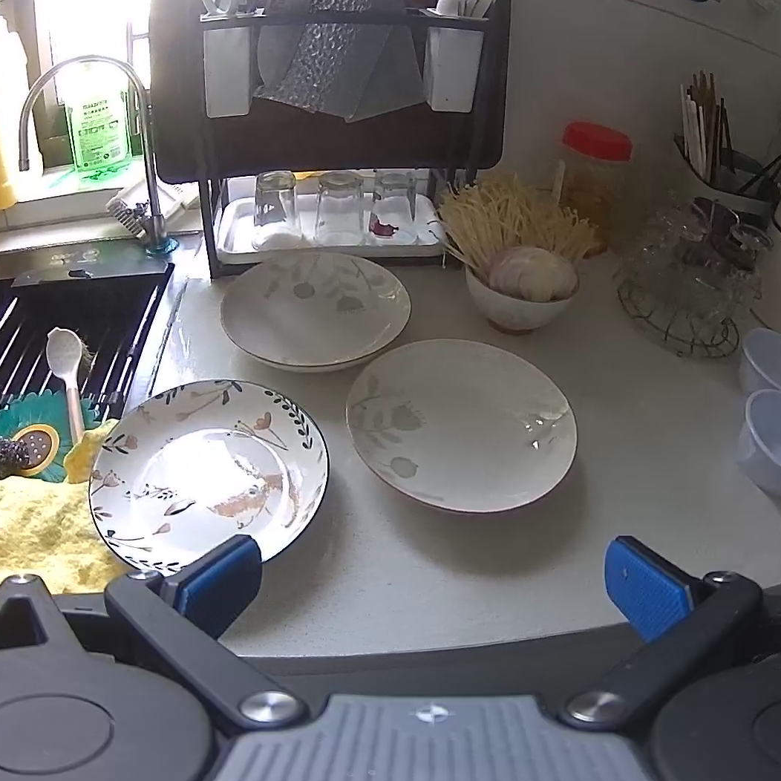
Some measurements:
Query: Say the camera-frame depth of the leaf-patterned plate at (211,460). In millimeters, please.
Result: Around 409 mm
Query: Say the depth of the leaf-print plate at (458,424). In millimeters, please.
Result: Around 471 mm
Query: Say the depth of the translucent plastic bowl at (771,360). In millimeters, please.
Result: Around 587 mm
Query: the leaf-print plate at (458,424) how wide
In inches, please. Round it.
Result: Around 7 in
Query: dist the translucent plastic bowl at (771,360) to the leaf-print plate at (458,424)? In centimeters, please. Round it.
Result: Around 42 cm
